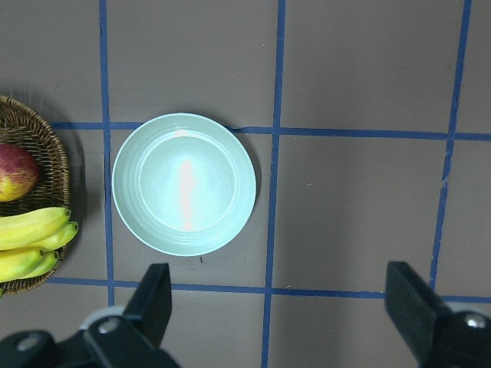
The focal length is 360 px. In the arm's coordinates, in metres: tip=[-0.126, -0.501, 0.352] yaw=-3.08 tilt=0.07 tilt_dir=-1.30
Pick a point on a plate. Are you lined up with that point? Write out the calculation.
Plate: pixel (182, 184)
Spot straight below the gripper: (269, 175)
Offset right in the picture ≈ -0.123 m
Offset up in the picture ≈ -0.010 m
Picture right, in the arm's axes = (cos(yaw), sin(yaw)) = (cos(-3.08), sin(-3.08)) = (-0.998, -0.062)
Picture up, in the arm's axes = (-sin(yaw), cos(yaw)) = (0.062, -0.998)
Move = offset right × picture right + offset up × picture up = -0.123 × (-0.998, -0.062) + (-0.010) × (0.062, -0.998) = (0.122, 0.018) m
Target = tip + move = (-0.126, -0.501) + (0.122, 0.018) = (-0.004, -0.483) m
Length of the move = √(0.122² + 0.018²) = 0.123 m
Lined up (within 0.02 m)? 0.123 ≥ 0.02, so no
